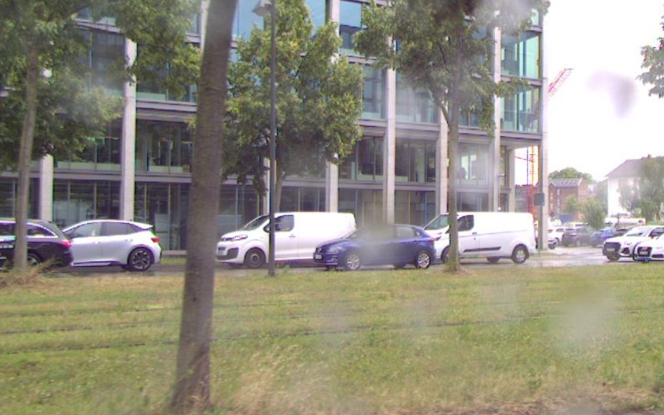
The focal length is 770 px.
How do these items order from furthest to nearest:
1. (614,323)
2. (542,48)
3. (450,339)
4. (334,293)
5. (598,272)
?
(542,48) > (598,272) > (334,293) > (614,323) > (450,339)

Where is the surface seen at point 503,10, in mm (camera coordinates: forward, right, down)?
(6669, 1503, -1649)

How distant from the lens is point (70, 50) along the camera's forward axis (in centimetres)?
1542

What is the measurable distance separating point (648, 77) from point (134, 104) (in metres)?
25.2

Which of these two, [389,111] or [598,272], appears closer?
[598,272]

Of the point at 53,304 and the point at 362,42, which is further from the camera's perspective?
the point at 362,42

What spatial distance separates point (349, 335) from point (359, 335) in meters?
0.11

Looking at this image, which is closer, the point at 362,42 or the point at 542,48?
the point at 362,42

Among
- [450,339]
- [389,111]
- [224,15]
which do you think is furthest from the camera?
[389,111]

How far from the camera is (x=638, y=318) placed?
32.4ft

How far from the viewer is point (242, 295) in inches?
486

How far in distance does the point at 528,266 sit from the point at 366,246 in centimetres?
580

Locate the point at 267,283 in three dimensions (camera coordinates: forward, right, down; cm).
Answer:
(1512, -123, 141)

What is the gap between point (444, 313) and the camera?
10197 millimetres

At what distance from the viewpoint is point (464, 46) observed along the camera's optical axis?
20.0m

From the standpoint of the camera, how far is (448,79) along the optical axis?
1985 cm

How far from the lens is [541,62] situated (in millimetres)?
50935

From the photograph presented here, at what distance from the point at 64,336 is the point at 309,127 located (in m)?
22.9

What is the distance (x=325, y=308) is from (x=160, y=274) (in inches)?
259

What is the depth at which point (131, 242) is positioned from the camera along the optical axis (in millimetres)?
24272

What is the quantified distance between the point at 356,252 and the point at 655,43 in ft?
37.2

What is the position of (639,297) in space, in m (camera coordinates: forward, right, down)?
(12.11, 4.92, 1.38)

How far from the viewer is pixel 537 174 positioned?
5080cm
